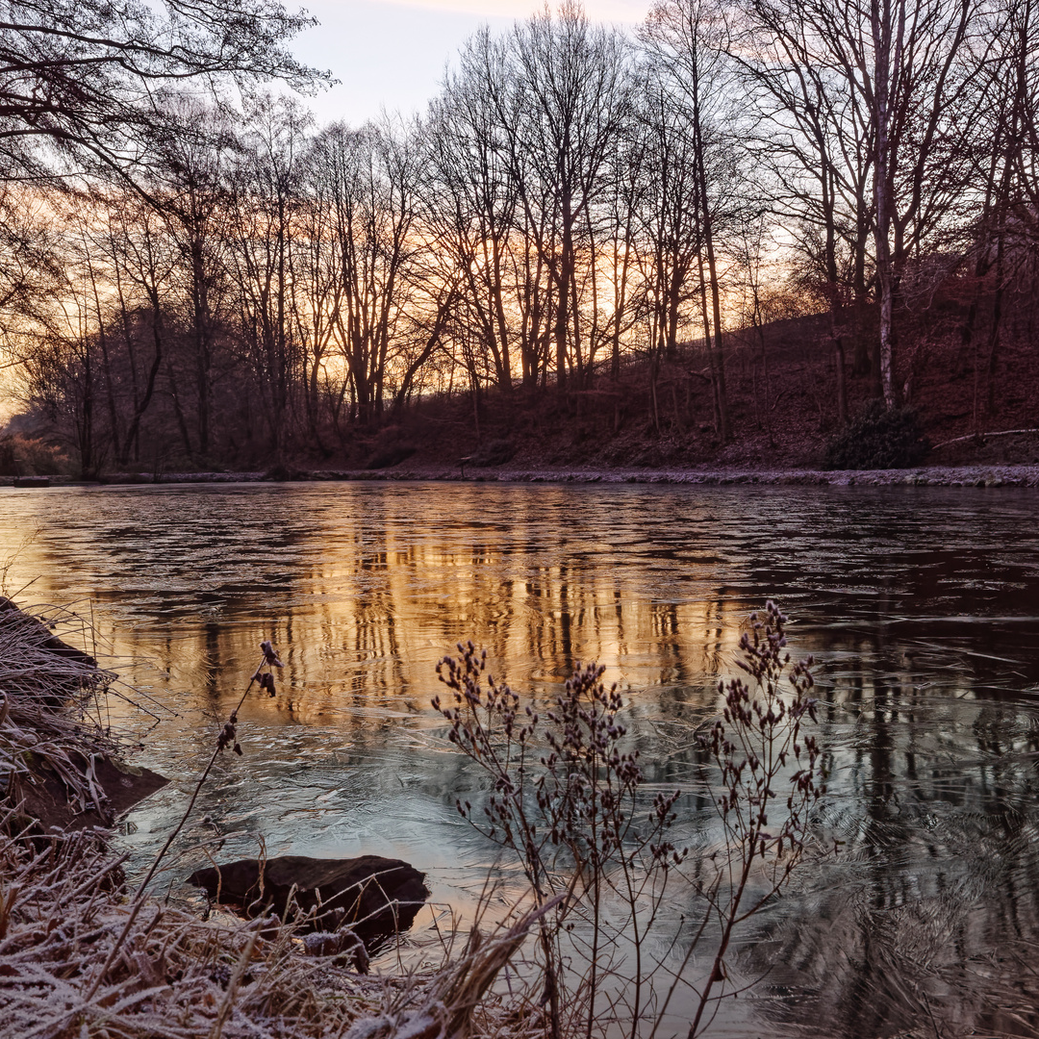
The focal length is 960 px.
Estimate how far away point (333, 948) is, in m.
2.173
